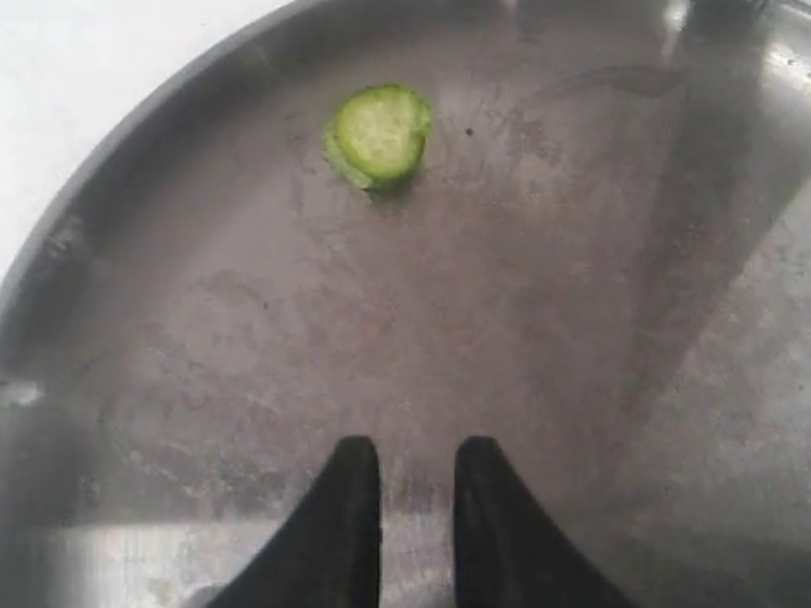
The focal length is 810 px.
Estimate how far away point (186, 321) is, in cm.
17.6
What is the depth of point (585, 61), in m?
0.197
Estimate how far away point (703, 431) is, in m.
0.178
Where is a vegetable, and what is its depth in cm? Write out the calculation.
Location: (375, 135)
Edge pixels: (341, 174), (419, 96)
Apparent span = √((419 − 341)² + (174 − 96)²) = 110 px
Actual span ≈ 2.6 cm
Distance = focal length × actual span / apparent span = 810 × 2.6 / 110 = 19.1 cm
